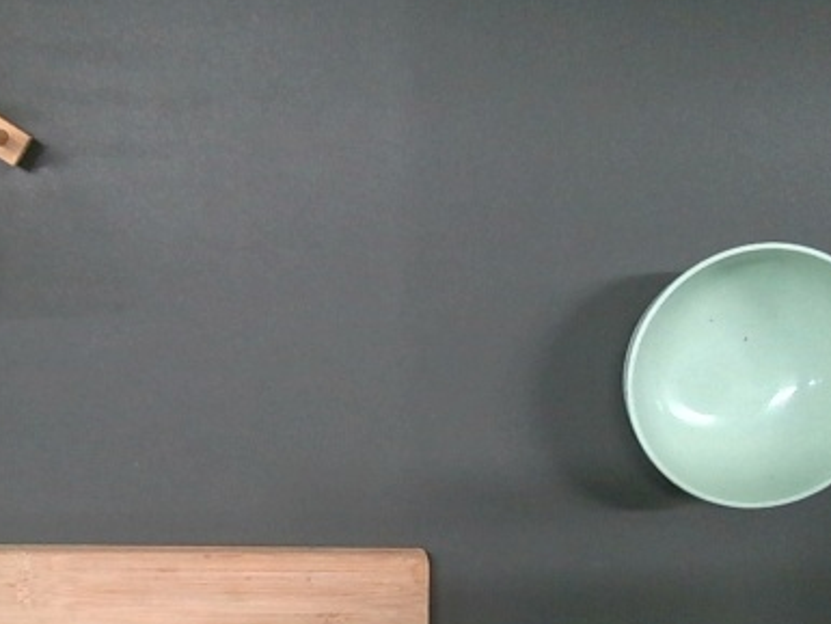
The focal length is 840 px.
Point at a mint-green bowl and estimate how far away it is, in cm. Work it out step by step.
Pixel: (758, 376)
Endpoints: (706, 262), (819, 488)
Apparent span = √((819 - 706)² + (488 - 262)²) = 253 px
Physical span ≈ 13.1 cm
Distance from the camera = focal length · physical span / apparent span = 840 · 13.1 / 253 = 43.5 cm
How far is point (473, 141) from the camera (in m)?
0.457
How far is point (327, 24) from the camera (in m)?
0.450
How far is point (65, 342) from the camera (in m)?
0.485
